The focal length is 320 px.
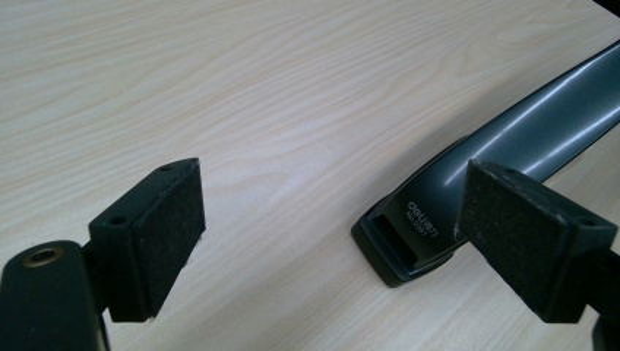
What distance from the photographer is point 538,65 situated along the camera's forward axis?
32.9cm

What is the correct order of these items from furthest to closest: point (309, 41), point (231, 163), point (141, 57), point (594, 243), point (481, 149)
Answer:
point (309, 41)
point (141, 57)
point (231, 163)
point (481, 149)
point (594, 243)

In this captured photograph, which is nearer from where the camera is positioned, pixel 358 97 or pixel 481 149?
pixel 481 149

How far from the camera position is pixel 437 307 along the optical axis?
7.44 inches

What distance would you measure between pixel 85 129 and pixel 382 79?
23.2 centimetres

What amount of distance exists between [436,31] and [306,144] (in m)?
0.210

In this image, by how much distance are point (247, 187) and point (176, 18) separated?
0.180 metres

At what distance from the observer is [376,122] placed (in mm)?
254

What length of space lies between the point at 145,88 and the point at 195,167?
17.5 cm

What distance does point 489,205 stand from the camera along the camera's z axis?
0.295 ft

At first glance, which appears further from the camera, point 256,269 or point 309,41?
point 309,41

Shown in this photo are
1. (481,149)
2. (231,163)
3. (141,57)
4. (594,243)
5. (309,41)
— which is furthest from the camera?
(309,41)

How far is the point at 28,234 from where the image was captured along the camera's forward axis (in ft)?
0.571

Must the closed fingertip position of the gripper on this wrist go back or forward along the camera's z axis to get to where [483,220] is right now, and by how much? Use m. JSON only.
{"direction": "back", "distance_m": 0.021}

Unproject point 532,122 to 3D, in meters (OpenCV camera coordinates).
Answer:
(0.125, -0.030, 0.177)

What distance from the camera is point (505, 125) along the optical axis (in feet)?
0.586

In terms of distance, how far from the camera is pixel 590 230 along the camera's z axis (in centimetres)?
6.4

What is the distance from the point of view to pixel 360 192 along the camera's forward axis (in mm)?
220

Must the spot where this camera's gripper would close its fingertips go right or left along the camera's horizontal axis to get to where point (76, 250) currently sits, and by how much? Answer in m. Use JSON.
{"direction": "left", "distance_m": 0.058}

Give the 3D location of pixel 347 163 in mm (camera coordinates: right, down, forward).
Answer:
(27, -9, 231)

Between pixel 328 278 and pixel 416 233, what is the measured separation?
5.7cm

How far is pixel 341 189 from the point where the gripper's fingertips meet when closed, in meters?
0.106

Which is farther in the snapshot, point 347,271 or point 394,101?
point 394,101

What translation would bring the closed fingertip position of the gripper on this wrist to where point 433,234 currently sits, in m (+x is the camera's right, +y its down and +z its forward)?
(0.056, 0.024, 0.055)

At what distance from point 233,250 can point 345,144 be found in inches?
4.40

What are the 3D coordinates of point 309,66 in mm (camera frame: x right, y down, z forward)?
(-1, -94, 274)

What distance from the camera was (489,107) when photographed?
284 mm
